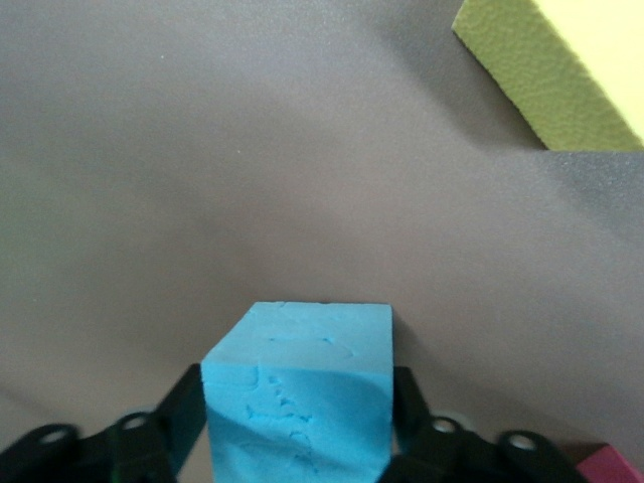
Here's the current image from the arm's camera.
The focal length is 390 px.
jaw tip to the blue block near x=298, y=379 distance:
4.9 centimetres
